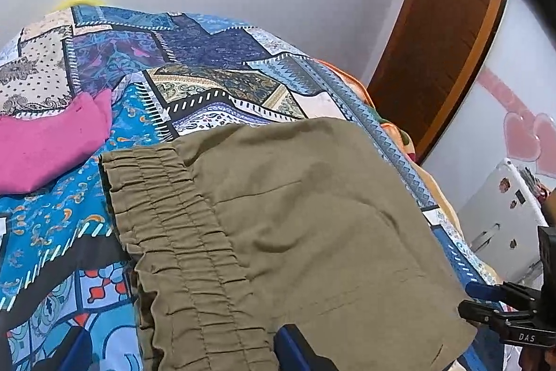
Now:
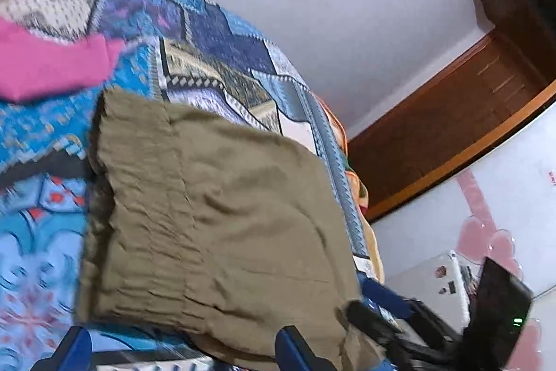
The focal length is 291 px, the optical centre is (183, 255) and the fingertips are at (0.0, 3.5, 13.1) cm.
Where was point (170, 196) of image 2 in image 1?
[213, 260]
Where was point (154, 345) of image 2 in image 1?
out of view
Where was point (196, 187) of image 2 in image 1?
[240, 234]
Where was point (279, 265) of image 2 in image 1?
[356, 284]
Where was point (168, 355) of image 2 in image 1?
out of view
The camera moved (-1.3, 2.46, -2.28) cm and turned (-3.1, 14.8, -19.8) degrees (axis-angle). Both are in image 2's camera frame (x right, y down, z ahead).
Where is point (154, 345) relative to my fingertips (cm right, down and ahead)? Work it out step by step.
Match in image 1: out of view, so can't triangulate
Depth ~ 14.4 cm
Right of the camera ~ -1.5 cm
Down from the camera ~ 4.6 cm
From the fingertips = (right, down, depth) - fingertips = (-1.5, 4.6, 14.4) - (0.0, 3.5, 13.1) = (-1.5, 1.1, 1.3) cm
Would closing now pinch that exact spot? maybe
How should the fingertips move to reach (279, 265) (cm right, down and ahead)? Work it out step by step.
Match in image 1: (356, 284)
Lens distortion: too large to triangulate
Depth ~ 18.7 cm
Right of the camera ~ 6.4 cm
Down from the camera ~ 0.7 cm
From the fingertips = (right, down, depth) - fingertips = (6.4, 0.7, 18.7) - (0.0, 3.5, 13.1) = (6.4, -2.8, 5.6) cm
Would closing now pinch that exact spot? no
